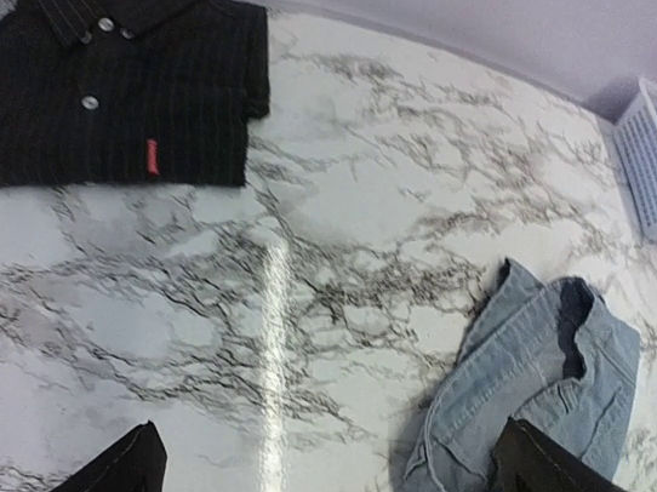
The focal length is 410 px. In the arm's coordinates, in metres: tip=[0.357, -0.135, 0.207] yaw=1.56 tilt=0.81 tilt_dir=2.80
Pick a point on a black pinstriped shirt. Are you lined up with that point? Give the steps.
Black pinstriped shirt: at (119, 74)
Spot straight below the gripper: (242, 399)
Gap right in the picture ~ -0.122 m
Gap up in the picture ~ 0.243 m
Picture right, in the arm's axes = (cos(yaw), sin(yaw)) = (cos(1.56), sin(1.56)) = (0.011, 1.000)
Picture up, in the arm's axes = (-sin(yaw), cos(yaw)) = (-1.000, 0.011)
Move = gap right * picture right + gap up * picture up = -0.122 * (0.011, 1.000) + 0.243 * (-1.000, 0.011) = (-0.244, -0.119) m
New position = tip + move = (0.357, -0.135) + (-0.244, -0.119) = (0.113, -0.254) m
Length of the move = sqrt((-0.244)**2 + (-0.119)**2) = 0.271 m
Lined up (within 0.02 m)? 0.271 >= 0.02, so no
